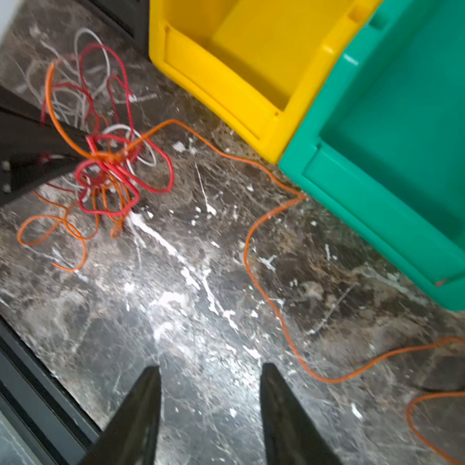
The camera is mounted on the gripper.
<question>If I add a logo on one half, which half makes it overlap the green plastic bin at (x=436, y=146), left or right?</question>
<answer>Right</answer>
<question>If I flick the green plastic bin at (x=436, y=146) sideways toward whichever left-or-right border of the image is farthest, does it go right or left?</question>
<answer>Left</answer>
